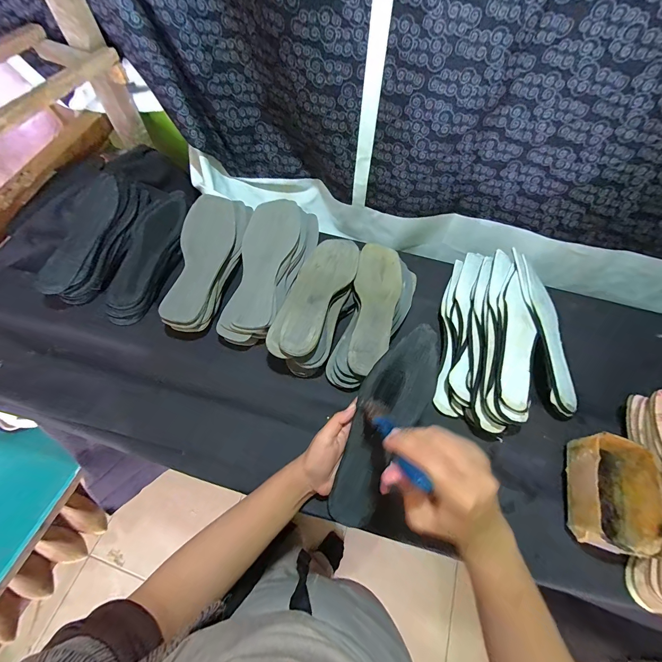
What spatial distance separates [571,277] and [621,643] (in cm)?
73.2

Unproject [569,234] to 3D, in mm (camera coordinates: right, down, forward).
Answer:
(513, -207, 684)

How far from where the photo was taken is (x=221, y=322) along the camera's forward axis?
0.49 m

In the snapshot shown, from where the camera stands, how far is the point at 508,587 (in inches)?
10.02

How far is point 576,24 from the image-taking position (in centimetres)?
44.7

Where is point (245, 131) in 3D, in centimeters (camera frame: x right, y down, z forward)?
(-18.5, -43.2, 68.8)

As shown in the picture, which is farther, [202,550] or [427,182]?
[427,182]

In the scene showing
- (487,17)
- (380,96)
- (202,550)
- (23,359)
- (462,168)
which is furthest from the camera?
(462,168)

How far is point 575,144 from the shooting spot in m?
0.56

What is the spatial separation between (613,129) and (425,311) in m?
0.43

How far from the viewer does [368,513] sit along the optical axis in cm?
38.5

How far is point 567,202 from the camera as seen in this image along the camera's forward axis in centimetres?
63.7

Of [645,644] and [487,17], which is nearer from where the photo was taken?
[487,17]

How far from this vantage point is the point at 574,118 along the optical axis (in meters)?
0.53

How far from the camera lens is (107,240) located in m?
0.56

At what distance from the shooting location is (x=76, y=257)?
1.738 feet

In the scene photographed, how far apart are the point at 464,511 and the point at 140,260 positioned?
1.915ft

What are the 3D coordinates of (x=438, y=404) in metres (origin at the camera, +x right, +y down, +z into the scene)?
(0.160, 0.109, 0.471)

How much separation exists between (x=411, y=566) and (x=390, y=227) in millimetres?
1188

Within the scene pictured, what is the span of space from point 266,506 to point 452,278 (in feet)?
1.50

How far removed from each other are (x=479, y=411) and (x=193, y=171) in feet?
2.42

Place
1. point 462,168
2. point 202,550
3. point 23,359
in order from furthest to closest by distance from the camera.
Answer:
1. point 462,168
2. point 23,359
3. point 202,550

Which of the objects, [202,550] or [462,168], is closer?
[202,550]
